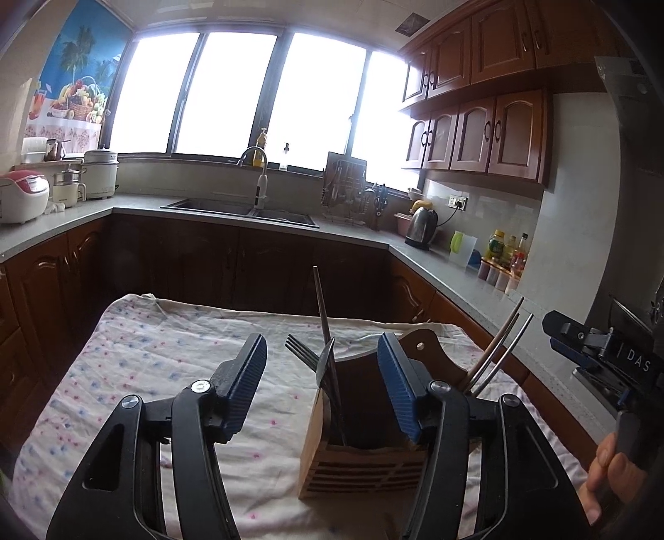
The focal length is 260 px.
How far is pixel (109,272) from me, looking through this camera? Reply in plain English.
From the lens, pixel (109,272) is about 1011 mm away.
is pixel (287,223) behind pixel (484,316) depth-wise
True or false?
true
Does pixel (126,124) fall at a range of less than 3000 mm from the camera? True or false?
true
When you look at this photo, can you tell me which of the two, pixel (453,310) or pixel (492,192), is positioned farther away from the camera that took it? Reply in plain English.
Between pixel (453,310) and pixel (492,192), the one lying at greater depth is pixel (492,192).
